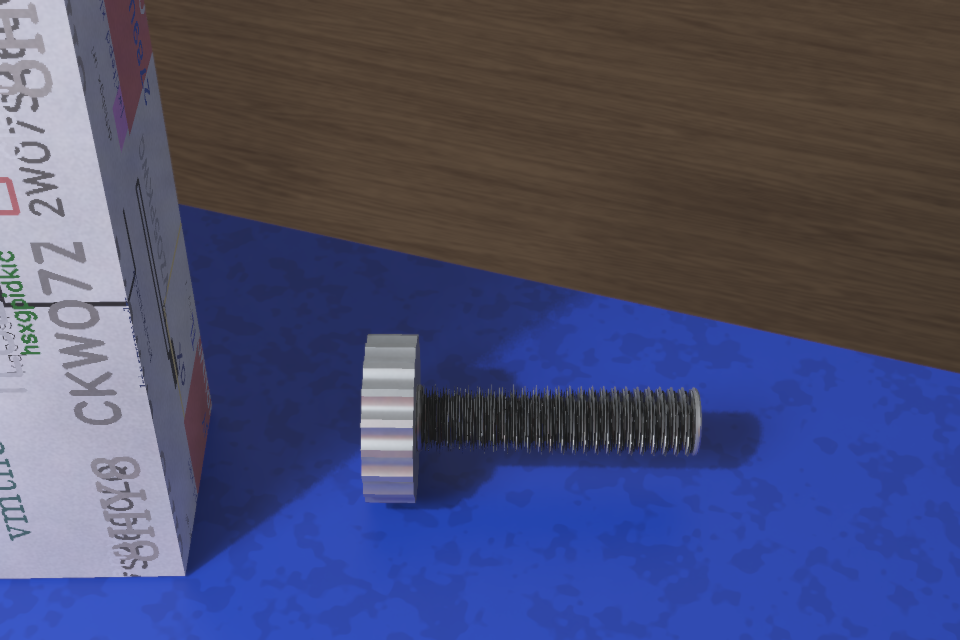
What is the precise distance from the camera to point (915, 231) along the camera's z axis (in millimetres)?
1732

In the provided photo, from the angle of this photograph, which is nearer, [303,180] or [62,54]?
[62,54]

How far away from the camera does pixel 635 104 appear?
1.930m

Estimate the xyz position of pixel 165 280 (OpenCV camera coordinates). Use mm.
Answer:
(-65, -8, 296)

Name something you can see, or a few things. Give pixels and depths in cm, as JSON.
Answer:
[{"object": "bolt", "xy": [512, 418], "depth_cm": 32.0}]

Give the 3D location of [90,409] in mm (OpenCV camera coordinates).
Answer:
(-76, 17, 278)

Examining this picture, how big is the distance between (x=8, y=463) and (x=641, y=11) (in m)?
1.915

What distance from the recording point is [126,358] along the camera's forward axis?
27.0cm

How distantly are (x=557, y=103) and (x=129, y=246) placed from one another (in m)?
1.699

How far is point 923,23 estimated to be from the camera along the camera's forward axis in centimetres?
209.3

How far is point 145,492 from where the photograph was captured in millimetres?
295

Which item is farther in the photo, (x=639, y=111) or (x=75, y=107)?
(x=639, y=111)

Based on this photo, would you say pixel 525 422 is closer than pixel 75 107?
No

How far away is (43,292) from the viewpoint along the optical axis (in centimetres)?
25.8

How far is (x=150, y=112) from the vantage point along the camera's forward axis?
282mm

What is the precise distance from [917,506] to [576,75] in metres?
1.694

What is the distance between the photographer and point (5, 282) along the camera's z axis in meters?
0.256

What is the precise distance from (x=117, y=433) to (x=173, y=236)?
0.046 metres
